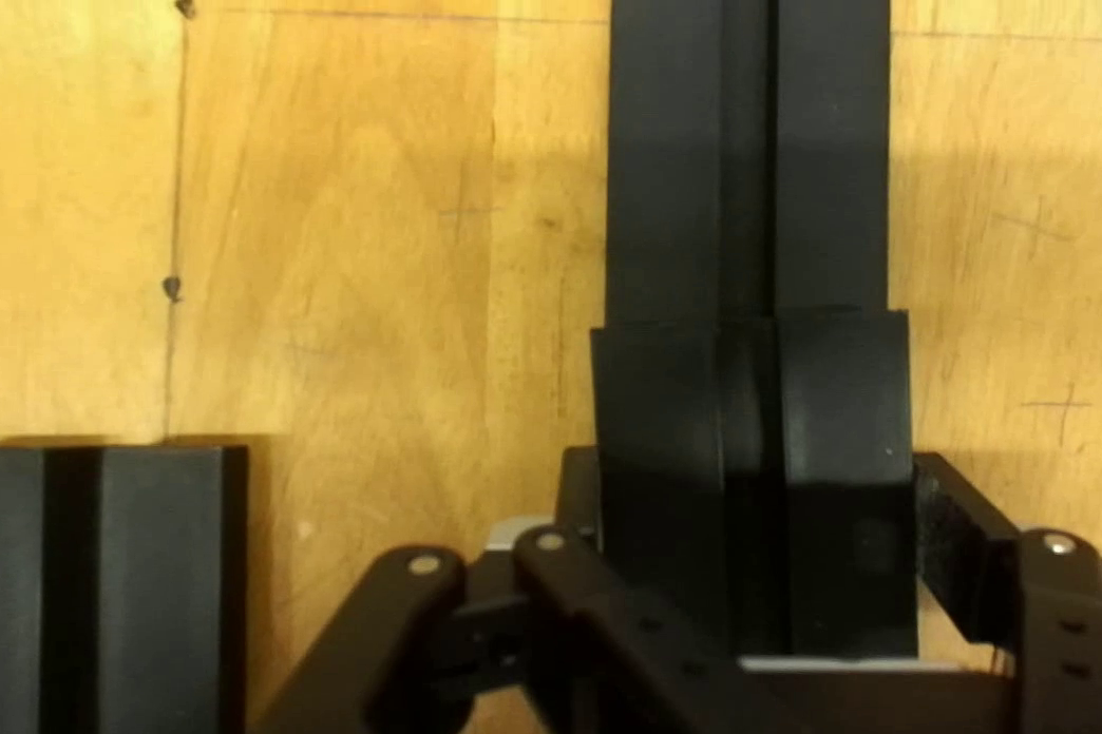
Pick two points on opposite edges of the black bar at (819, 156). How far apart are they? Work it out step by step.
Physical span ≈ 2.4 cm
Edge pixels: (776, 156), (888, 157)
Span in the image = √((888 - 776)² + (157 - 156)²) = 112 px
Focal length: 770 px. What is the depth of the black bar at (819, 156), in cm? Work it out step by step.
Distance = focal length · physical span / span in the image = 770 · 2.4 / 112 = 16.5 cm
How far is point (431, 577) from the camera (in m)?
0.107
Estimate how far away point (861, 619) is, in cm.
15.2
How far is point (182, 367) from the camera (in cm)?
18.5
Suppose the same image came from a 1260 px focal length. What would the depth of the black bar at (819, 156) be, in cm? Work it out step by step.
Distance = focal length · physical span / span in the image = 1260 · 2.4 / 112 = 27.0 cm
